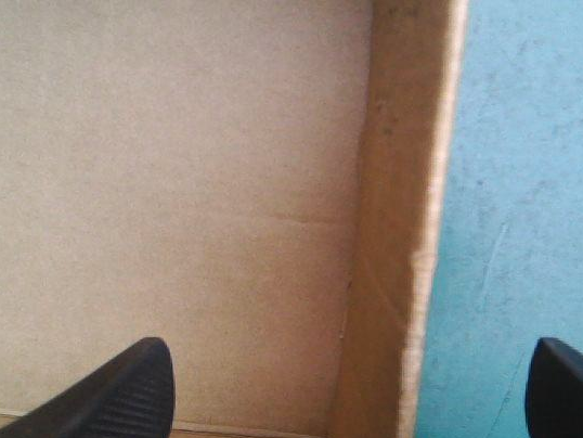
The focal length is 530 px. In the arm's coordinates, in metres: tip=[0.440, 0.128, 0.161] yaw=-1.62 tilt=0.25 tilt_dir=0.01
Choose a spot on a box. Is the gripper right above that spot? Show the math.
Box: pixel (197, 197)
Where the gripper would land: (348, 306)
Offset right in the picture ≈ -0.055 m
Offset up in the picture ≈ 0.036 m
Picture right, in the arm's axes = (cos(yaw), sin(yaw)) = (cos(-1.62), sin(-1.62)) = (-0.049, -0.999)
Picture up, in the arm's axes = (-sin(yaw), cos(yaw)) = (0.999, -0.049)
Move = offset right × picture right + offset up × picture up = -0.055 × (-0.049, -0.999) + 0.036 × (0.999, -0.049) = (0.039, 0.053) m
Goal = tip + move = (0.440, 0.128) + (0.039, 0.053) = (0.479, 0.181) m
Length of the move = √(0.039² + 0.053²) = 0.066 m
Lined up (within 0.02 m)? 0.066 ≥ 0.02, so no
